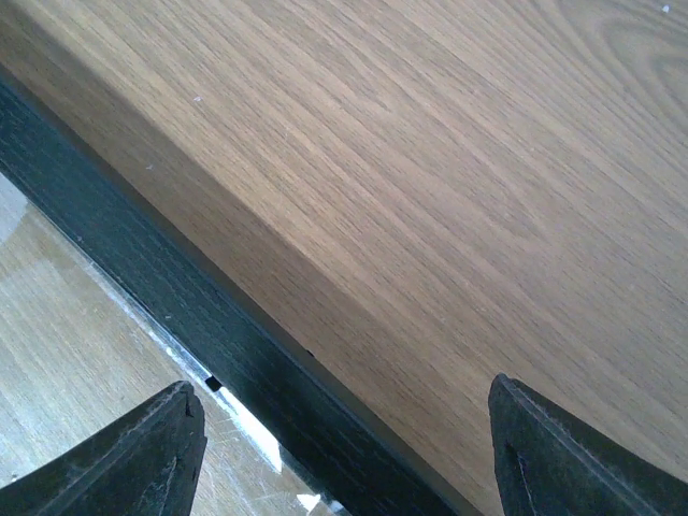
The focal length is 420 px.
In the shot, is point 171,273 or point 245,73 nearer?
point 171,273

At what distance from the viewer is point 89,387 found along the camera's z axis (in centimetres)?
13.7

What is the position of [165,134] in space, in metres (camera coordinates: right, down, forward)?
(-0.066, -0.045, 0.152)

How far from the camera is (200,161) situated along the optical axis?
0.488 ft

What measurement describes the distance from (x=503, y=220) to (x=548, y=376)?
0.05 meters

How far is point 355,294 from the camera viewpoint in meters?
0.14

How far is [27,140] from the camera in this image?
0.13m

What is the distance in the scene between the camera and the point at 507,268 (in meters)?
0.13

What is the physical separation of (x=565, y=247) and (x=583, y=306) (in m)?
0.02

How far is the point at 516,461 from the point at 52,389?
0.14 m

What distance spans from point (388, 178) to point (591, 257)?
6.9cm

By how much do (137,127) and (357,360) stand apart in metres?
0.12

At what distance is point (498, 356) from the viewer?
0.421 ft

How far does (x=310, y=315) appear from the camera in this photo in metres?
0.14

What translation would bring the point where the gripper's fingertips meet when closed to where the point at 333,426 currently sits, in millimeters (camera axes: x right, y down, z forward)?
(-4, 11, 15)

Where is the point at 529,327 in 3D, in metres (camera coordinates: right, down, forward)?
(0.057, 0.021, 0.129)

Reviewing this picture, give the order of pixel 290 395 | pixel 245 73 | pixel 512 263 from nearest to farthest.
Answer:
pixel 290 395
pixel 512 263
pixel 245 73

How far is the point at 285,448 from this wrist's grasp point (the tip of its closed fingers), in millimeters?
29

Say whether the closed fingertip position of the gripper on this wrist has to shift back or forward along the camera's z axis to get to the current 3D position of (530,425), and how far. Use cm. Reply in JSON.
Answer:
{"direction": "back", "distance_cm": 2.3}

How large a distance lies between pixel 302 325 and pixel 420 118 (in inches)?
3.17

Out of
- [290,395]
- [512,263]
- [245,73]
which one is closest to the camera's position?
[290,395]

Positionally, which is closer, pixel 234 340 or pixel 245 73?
pixel 234 340

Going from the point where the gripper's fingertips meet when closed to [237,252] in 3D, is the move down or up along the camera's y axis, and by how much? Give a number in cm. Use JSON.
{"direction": "up", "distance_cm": 3.5}

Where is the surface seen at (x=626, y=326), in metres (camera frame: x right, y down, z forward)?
(0.085, 0.020, 0.127)

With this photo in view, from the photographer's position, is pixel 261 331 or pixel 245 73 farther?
pixel 245 73

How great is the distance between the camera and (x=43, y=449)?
0.14m

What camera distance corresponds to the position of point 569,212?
13.4 cm
